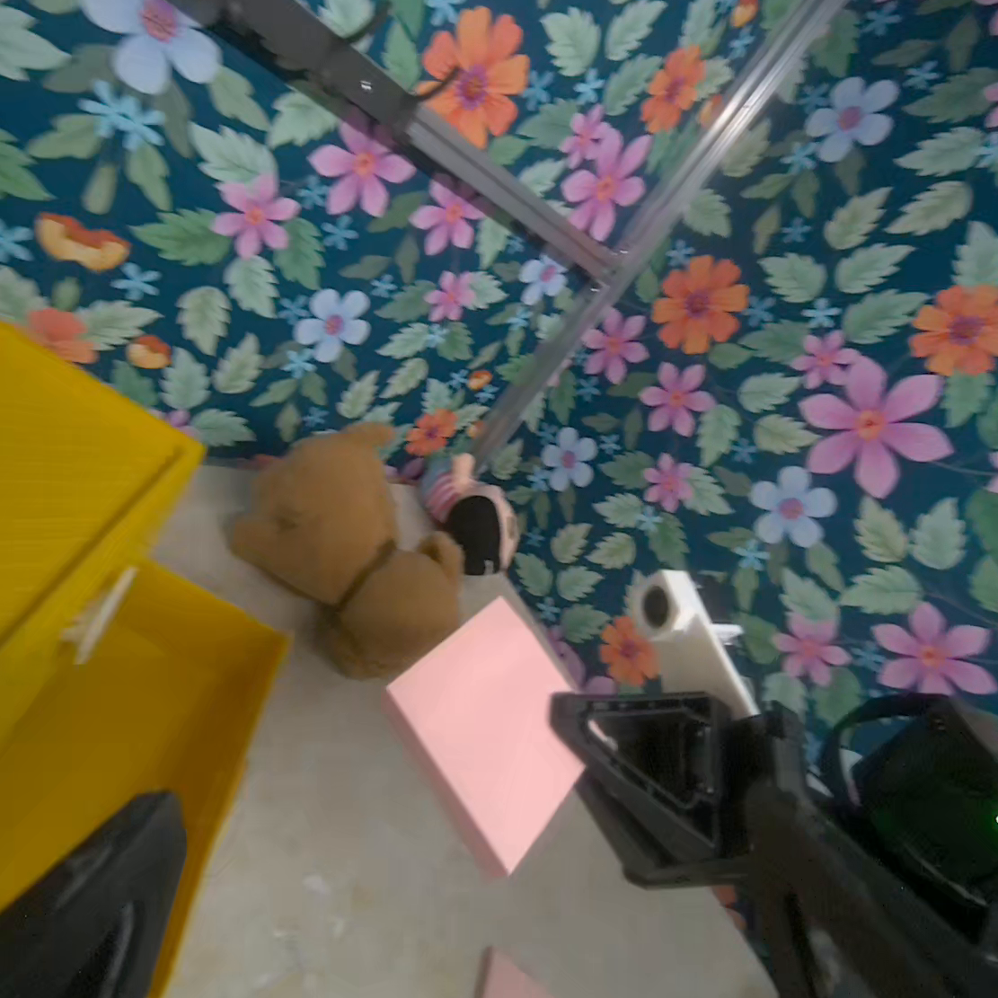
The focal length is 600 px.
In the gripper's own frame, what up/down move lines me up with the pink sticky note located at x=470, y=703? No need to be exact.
down by 10 cm

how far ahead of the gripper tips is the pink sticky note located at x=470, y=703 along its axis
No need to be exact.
12 cm

